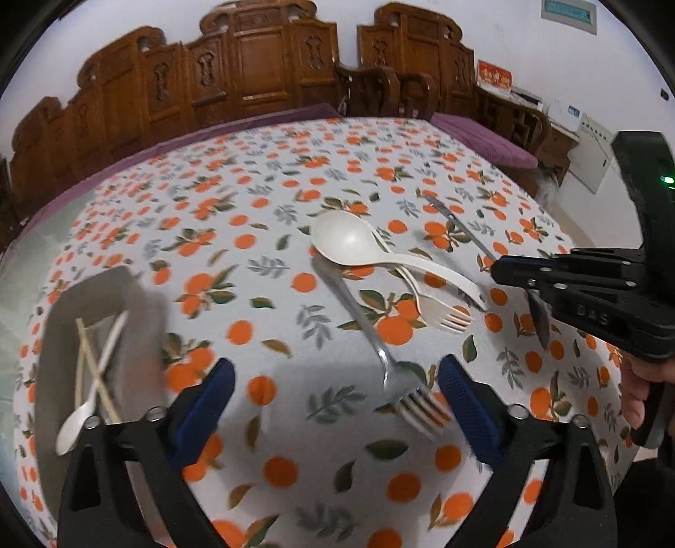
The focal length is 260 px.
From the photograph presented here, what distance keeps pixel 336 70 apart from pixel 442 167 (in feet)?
2.977

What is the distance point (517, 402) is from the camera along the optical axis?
0.150m

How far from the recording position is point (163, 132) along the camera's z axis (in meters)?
0.824

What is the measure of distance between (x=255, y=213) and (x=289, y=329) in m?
0.156

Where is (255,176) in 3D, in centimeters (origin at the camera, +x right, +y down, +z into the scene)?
(-11.7, -15.8, 33.4)

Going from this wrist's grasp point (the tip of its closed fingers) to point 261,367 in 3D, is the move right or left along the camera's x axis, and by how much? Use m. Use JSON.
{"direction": "left", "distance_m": 0.052}

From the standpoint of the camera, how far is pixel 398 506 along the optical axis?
11.3 cm

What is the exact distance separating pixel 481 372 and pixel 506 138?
1353 millimetres

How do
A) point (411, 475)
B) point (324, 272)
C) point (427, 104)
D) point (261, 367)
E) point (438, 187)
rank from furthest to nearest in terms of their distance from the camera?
point (427, 104), point (438, 187), point (324, 272), point (261, 367), point (411, 475)

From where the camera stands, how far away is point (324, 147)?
0.400 meters

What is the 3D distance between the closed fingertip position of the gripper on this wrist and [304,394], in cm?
5.1

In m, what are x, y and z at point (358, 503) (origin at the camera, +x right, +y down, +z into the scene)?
(0.013, 0.130, 0.115)

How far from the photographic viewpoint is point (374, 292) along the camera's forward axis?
21.2 centimetres

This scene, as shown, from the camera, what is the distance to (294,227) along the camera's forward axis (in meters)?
0.260

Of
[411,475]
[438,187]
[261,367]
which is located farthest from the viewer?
[438,187]

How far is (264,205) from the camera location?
0.288 m

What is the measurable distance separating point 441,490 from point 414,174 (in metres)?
0.378

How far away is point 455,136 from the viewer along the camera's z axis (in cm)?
73.8

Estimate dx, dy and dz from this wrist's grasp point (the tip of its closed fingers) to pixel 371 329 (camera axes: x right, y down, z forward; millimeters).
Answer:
(26, -3, 61)

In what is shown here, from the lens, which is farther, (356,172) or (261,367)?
(356,172)

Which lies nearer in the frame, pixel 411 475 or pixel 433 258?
pixel 411 475

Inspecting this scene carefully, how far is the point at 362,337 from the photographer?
187 millimetres

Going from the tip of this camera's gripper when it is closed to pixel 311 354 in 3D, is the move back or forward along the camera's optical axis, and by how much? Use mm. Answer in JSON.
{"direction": "forward", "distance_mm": 48}

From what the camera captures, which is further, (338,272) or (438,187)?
(438,187)

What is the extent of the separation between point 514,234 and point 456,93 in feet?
4.329

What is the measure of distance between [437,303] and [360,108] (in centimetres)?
84.2

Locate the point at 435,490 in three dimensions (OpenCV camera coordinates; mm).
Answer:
(62, 129, 117)
